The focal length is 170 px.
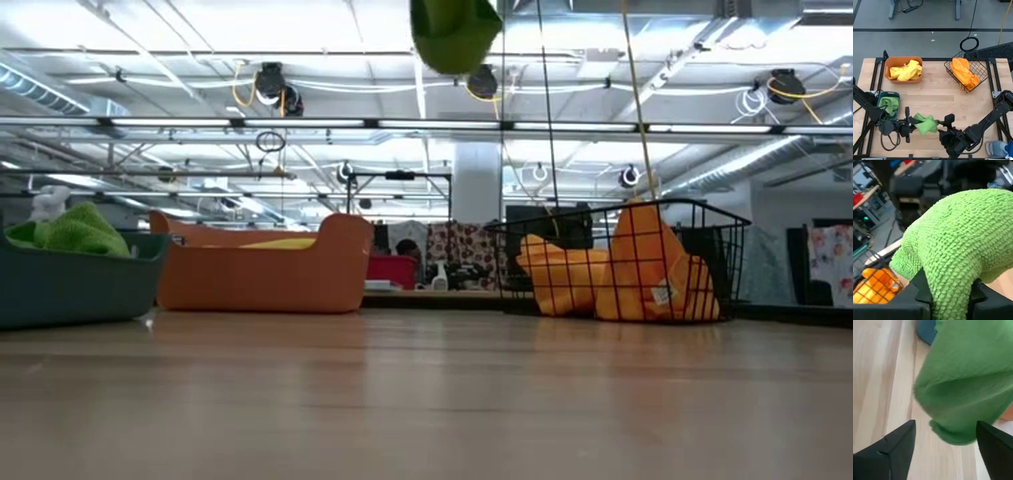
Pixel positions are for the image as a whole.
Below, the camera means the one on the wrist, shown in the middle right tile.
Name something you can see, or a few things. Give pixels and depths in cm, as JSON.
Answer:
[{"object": "green towel", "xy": [949, 288], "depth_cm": 6.9}]

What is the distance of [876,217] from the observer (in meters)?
5.181

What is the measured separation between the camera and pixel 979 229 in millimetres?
80

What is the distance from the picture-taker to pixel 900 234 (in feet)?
10.952

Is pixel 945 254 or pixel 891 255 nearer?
pixel 945 254

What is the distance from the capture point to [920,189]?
202 mm

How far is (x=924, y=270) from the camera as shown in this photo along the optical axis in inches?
3.49

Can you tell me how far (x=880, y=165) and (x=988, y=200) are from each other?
42.3cm

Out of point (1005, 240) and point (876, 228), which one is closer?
point (1005, 240)

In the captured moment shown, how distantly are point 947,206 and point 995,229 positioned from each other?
0.028m

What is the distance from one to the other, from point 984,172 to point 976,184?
2.1cm

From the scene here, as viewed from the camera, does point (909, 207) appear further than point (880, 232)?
No

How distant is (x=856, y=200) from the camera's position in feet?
14.893

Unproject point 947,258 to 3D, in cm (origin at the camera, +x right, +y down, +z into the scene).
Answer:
(0.6, 0.8, 7.5)

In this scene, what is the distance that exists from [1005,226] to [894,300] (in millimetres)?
61

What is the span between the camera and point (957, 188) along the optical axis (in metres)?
0.214

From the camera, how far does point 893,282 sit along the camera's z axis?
0.529 metres

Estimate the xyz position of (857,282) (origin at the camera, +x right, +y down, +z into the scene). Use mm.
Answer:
(-350, 194, 759)
